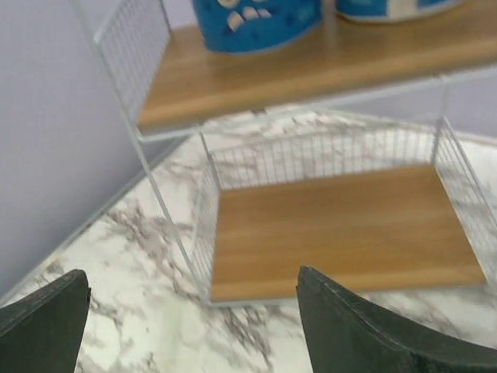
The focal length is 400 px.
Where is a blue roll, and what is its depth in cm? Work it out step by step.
Pixel: (246, 16)
Edge pixels: (197, 17), (321, 17)
Size in pixels = 321 - 197 = 124 px
Real size ≈ 10.4 cm
Depth = focal length · real size / size in pixels = 400 · 10.4 / 124 = 33.5 cm
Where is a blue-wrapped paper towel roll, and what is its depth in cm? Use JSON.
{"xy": [369, 1], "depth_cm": 30.3}
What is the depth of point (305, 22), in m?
0.324
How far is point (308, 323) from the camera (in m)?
0.135
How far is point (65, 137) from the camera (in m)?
0.617
